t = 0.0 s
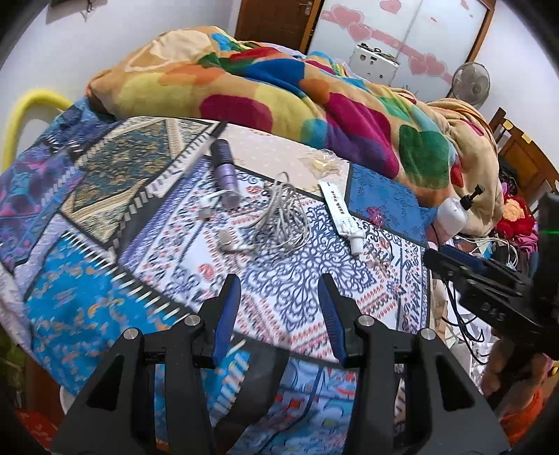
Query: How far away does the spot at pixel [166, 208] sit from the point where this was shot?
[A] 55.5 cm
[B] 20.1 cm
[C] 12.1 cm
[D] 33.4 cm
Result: [B] 20.1 cm
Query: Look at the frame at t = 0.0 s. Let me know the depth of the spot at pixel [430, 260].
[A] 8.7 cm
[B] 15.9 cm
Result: [B] 15.9 cm
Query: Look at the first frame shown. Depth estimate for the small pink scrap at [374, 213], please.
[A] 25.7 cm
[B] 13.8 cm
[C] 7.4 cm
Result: [A] 25.7 cm
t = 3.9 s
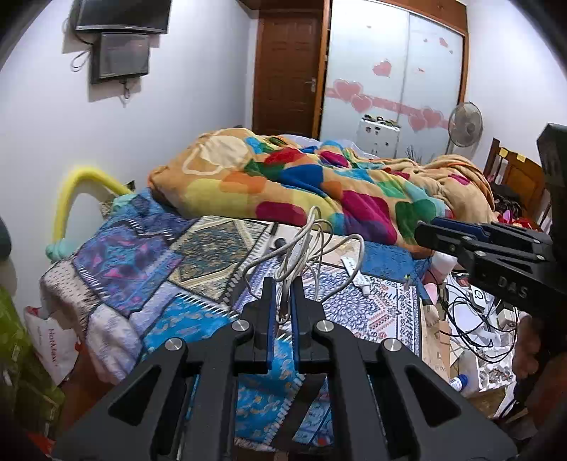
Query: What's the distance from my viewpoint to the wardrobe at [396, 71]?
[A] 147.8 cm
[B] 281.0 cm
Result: [A] 147.8 cm
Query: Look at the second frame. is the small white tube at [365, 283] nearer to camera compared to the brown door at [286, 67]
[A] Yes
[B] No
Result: [A] Yes
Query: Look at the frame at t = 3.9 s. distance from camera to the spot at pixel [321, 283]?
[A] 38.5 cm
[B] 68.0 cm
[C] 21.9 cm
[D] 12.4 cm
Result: [A] 38.5 cm
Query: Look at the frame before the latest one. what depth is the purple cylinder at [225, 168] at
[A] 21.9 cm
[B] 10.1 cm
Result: [A] 21.9 cm
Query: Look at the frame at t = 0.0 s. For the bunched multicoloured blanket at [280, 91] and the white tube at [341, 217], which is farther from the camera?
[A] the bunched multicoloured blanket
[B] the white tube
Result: [A] the bunched multicoloured blanket
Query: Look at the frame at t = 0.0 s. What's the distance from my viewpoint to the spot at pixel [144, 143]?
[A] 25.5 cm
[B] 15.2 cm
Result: [A] 25.5 cm
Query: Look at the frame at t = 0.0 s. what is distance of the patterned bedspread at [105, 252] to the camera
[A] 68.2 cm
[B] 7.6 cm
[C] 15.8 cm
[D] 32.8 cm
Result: [C] 15.8 cm
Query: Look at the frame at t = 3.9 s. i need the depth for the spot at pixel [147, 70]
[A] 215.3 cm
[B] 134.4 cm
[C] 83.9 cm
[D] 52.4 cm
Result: [C] 83.9 cm
